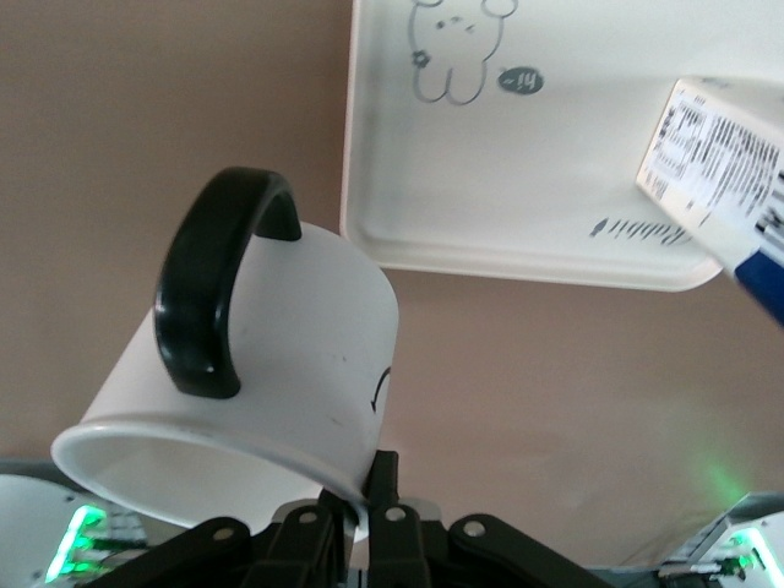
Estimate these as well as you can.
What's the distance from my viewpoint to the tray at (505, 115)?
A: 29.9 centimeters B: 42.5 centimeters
A
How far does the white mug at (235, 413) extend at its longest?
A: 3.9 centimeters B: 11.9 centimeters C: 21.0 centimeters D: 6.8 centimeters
B
